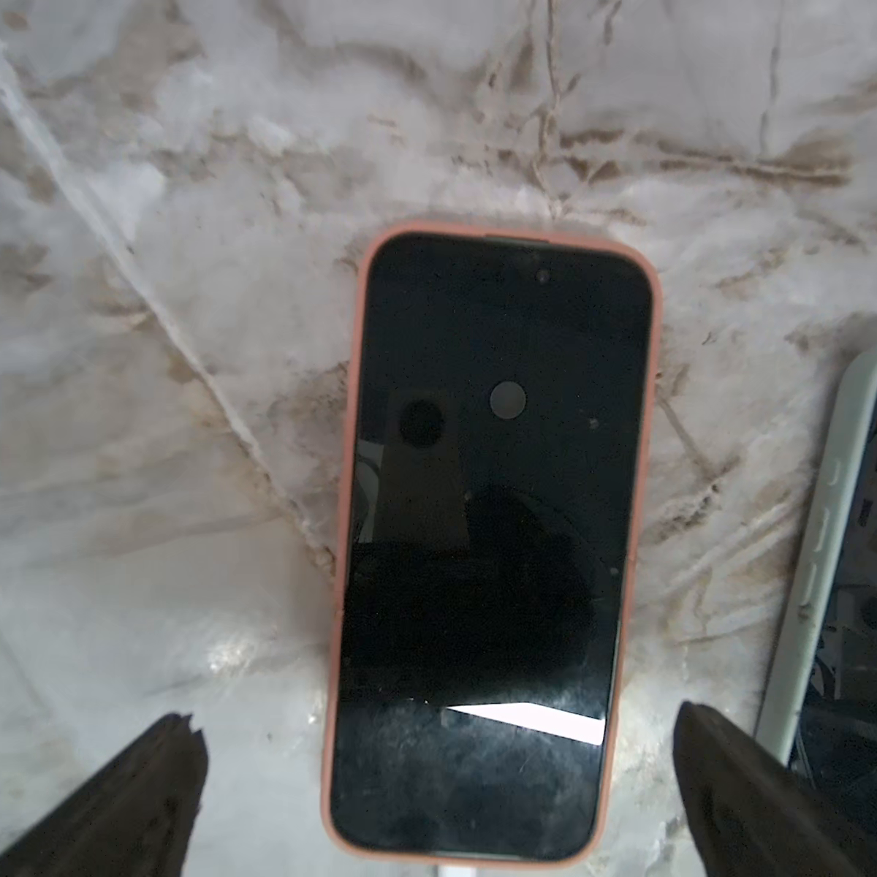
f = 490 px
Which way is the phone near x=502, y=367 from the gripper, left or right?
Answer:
Right
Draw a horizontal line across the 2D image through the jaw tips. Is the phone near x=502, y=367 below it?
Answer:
No
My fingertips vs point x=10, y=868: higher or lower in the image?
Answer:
Higher
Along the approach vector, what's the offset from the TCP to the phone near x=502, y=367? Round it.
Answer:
5 cm
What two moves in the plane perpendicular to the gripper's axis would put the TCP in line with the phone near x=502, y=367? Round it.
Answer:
Right 2 cm, up 5 cm
